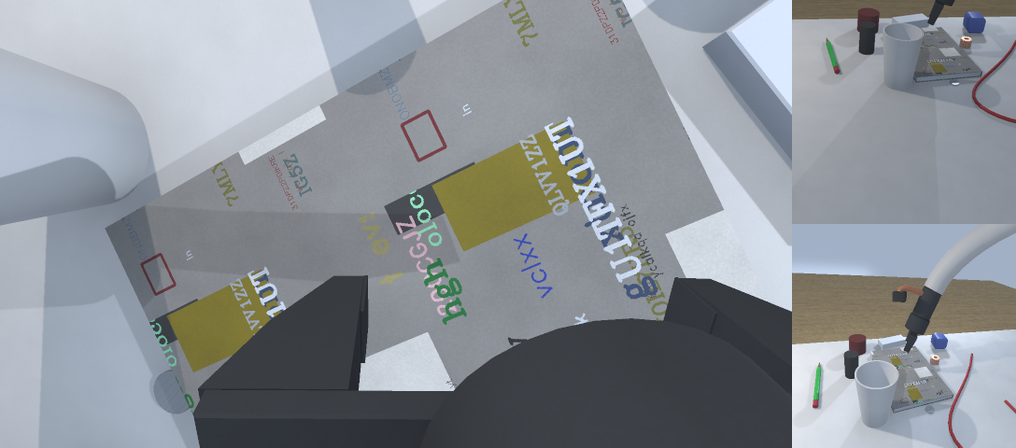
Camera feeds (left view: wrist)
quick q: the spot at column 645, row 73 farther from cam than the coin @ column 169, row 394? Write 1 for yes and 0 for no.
0

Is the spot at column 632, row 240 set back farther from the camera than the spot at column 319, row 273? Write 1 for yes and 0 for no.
0

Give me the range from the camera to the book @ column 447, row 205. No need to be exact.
7 in

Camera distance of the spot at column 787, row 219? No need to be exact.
6 in

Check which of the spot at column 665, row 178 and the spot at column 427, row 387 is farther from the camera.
the spot at column 427, row 387

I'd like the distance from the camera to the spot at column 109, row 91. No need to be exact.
8 in

